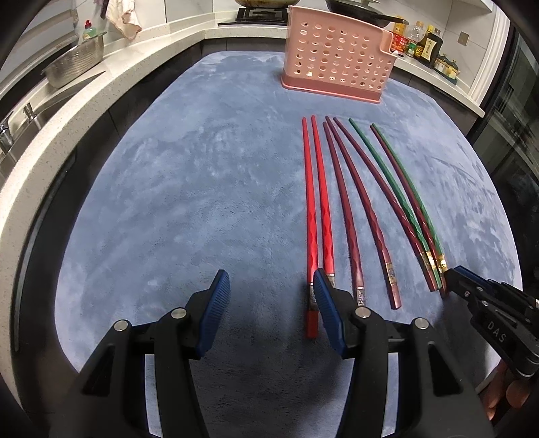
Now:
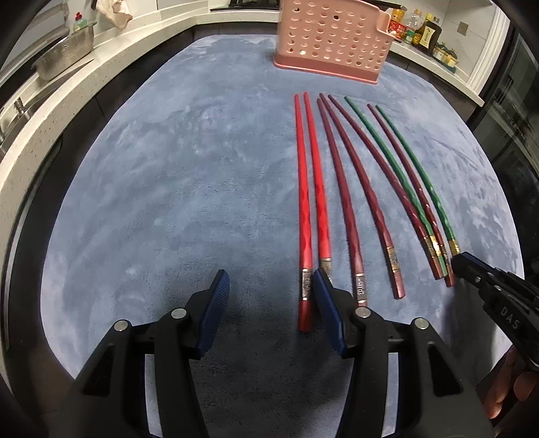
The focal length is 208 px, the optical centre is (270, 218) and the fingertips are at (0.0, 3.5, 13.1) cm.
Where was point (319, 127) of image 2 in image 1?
[325, 151]
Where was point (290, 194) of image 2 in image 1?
[299, 216]
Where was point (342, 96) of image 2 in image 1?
[347, 118]
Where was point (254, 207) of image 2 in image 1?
[267, 227]
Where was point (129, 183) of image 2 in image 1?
[149, 200]
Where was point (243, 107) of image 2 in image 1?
[254, 130]
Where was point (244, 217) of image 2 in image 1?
[258, 236]
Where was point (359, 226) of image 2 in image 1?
[360, 245]
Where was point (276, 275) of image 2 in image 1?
[286, 288]
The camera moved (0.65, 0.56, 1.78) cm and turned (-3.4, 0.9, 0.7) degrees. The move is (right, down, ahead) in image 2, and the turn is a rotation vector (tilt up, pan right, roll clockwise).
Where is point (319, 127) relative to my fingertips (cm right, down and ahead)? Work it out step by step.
Match in image 1: (325, 151)
Lens distortion: too large to triangulate
Estimated depth ≈ 19.3 cm
Right of the camera ≈ 5.0 cm
Down from the camera ≈ -9.3 cm
From the fingertips = (right, down, depth) - fingertips = (5.0, -9.3, 19.3) - (0.0, 3.5, 13.1) = (5.0, -12.8, 6.2) cm
Between the fingers? no
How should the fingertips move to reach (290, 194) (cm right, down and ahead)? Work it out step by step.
Match in image 1: (299, 216)
Lens distortion: small
Corrected for the turn = (299, 216) rotated by (3.4, -0.9, -0.7) degrees = (296, 203)
Shift in y = 203 - 194 = 9 px, too small to triangulate
Estimated depth ≈ 15.5 cm
Right of the camera ≈ 1.6 cm
Down from the camera ≈ -1.9 cm
From the fingertips = (right, down, depth) - fingertips = (1.6, -1.9, 15.5) - (0.0, 3.5, 13.1) = (1.6, -5.4, 2.4) cm
Between the fingers? no
